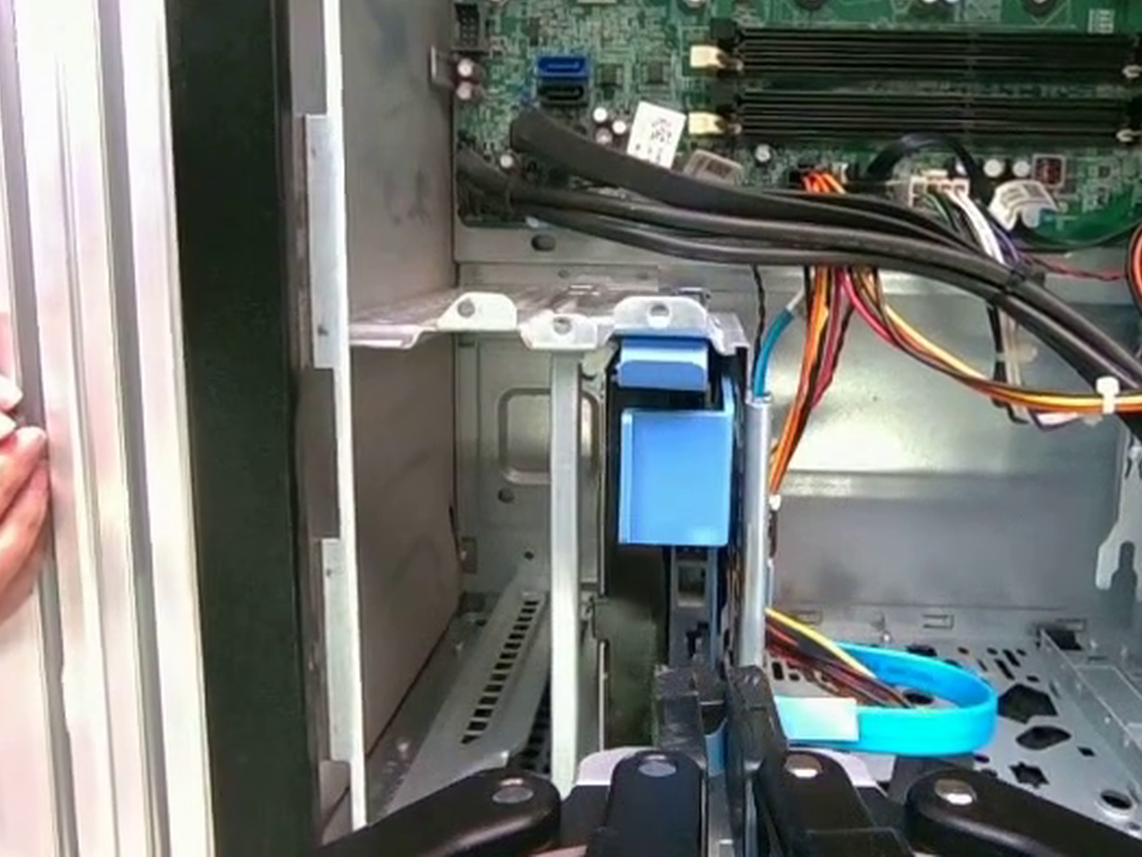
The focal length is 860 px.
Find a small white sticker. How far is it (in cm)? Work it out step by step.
Location: (654, 131)
Opposite edges: (646, 161), (664, 109)
Size in the image = √((664 - 646)² + (161 - 109)²) = 55 px
True size ≈ 1.4 cm
Depth = focal length · true size / size in the image = 860 · 1.4 / 55 = 21.9 cm
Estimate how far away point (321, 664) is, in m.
0.163
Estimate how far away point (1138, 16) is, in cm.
28.4
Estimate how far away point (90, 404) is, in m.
0.338
